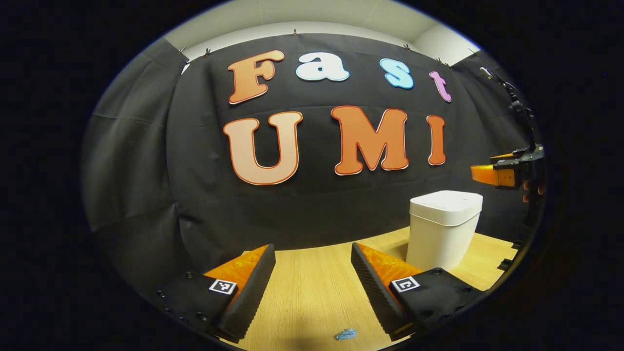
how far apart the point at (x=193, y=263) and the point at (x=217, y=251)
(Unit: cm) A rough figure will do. 19 cm
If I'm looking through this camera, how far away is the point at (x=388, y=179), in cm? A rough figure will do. 64 cm
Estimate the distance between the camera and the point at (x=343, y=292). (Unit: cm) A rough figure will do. 36 cm
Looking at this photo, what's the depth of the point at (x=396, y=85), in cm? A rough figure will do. 59 cm
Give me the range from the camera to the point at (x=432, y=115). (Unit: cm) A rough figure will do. 62 cm
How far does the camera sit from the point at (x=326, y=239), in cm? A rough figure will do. 65 cm
